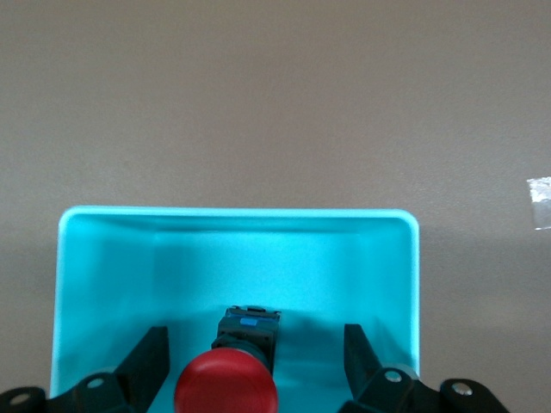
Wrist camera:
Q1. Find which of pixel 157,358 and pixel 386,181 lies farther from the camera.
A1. pixel 386,181

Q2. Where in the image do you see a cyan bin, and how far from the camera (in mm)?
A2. 113,258, 164 mm

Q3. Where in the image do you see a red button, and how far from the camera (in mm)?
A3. 226,389, 118 mm

